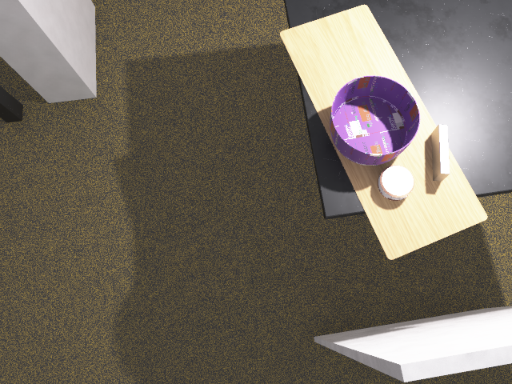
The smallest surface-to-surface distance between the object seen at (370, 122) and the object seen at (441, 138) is 60 millimetres.
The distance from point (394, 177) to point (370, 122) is 173 millimetres.
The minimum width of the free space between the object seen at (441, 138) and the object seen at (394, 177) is 58 millimetres.
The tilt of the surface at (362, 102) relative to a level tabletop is 1 degree.
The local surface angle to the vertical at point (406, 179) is 90 degrees.
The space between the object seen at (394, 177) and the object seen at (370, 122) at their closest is 13 millimetres.
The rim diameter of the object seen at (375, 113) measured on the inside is 210 millimetres.
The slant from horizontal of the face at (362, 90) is 83 degrees.
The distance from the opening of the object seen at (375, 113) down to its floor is 88 millimetres.
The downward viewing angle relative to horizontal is 72 degrees.
